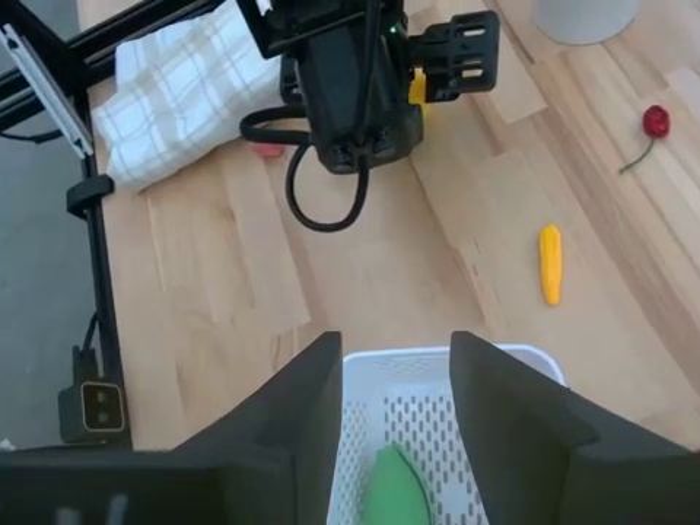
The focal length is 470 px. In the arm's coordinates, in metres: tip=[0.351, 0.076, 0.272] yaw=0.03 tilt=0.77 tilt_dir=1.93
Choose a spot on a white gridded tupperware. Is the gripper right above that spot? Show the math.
White gridded tupperware: at (398, 413)
Going straight down, the gripper lands at: (480, 416)
Gap right in the image: about -0.064 m
Gap up in the image: about 0.003 m
Image right, in the arm's axes = (cos(yaw), sin(yaw)) = (cos(0.03), sin(0.03)) = (1.000, 0.030)
Image up, in the arm's axes = (-sin(yaw), cos(yaw)) = (-0.030, 1.000)
Move = gap right * image right + gap up * image up = -0.064 * (1.000, 0.030) + 0.003 * (-0.030, 1.000) = (-0.064, 0.001) m
New position = tip + move = (0.351, 0.076) + (-0.064, 0.001) = (0.287, 0.077) m
Length of the move = sqrt((-0.064)^2 + 0.001^2) = 0.064 m
Lined up (within 0.02 m)? 0.064 >= 0.02, so no
